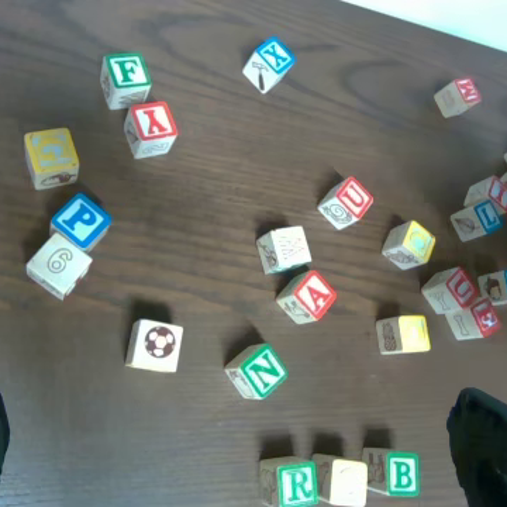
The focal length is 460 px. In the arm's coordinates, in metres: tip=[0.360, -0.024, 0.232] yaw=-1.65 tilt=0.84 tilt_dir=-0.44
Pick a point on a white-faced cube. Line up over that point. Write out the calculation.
White-faced cube: pixel (59, 262)
Going straight down, the gripper lands at: (90, 406)
Error right in the picture ~ -0.031 m
Error up in the picture ~ 0.088 m
Picture right, in the arm's axes = (cos(yaw), sin(yaw)) = (cos(-1.65), sin(-1.65)) = (-0.079, -0.997)
Picture up, in the arm's axes = (-sin(yaw), cos(yaw)) = (0.997, -0.079)
Move = error right * picture right + error up * picture up = -0.031 * (-0.079, -0.997) + 0.088 * (0.997, -0.079) = (0.090, 0.024) m
New position = tip + move = (0.360, -0.024) + (0.090, 0.024) = (0.450, 0.000) m
Distance to move = sqrt(0.090**2 + 0.024**2) = 0.093 m
Already lined up (within 0.02 m)? 0.093 >= 0.02, so no
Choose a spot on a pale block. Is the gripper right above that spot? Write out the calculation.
Pale block: pixel (154, 349)
Going straight down, the gripper lands at: (90, 406)
Error right in the picture ~ 0.034 m
Error up in the picture ~ 0.036 m
Picture right, in the arm's axes = (cos(yaw), sin(yaw)) = (cos(-1.65), sin(-1.65)) = (-0.079, -0.997)
Picture up, in the arm's axes = (-sin(yaw), cos(yaw)) = (0.997, -0.079)
Move = error right * picture right + error up * picture up = 0.034 * (-0.079, -0.997) + 0.036 * (0.997, -0.079) = (0.033, -0.037) m
New position = tip + move = (0.360, -0.024) + (0.033, -0.037) = (0.393, -0.061) m
Distance to move = sqrt(0.033**2 + (-0.037)**2) = 0.050 m
Lined up (within 0.02 m)? 0.050 >= 0.02, so no
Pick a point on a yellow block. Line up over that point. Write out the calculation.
Yellow block: pixel (49, 149)
Going straight down, the gripper lands at: (90, 406)
Error right in the picture ~ -0.047 m
Error up in the picture ~ 0.166 m
Picture right, in the arm's axes = (cos(yaw), sin(yaw)) = (cos(-1.65), sin(-1.65)) = (-0.079, -0.997)
Picture up, in the arm's axes = (-sin(yaw), cos(yaw)) = (0.997, -0.079)
Move = error right * picture right + error up * picture up = -0.047 * (-0.079, -0.997) + 0.166 * (0.997, -0.079) = (0.169, 0.034) m
New position = tip + move = (0.360, -0.024) + (0.169, 0.034) = (0.529, 0.010) m
Distance to move = sqrt(0.169**2 + 0.034**2) = 0.172 m
Already lined up (within 0.02 m)? 0.172 >= 0.02, so no
